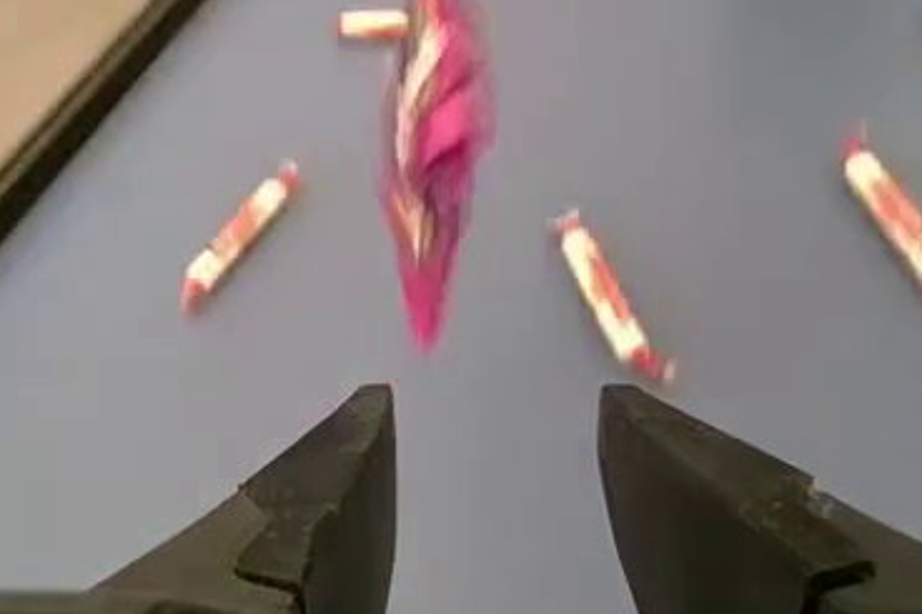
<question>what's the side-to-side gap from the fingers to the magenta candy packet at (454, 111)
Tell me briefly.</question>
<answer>Maybe 0.4 centimetres to the left.</answer>
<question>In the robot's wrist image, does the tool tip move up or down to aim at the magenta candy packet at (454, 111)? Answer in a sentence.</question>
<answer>Shift up.</answer>
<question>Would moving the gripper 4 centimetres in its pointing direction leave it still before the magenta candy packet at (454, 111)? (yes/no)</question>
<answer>Yes.</answer>
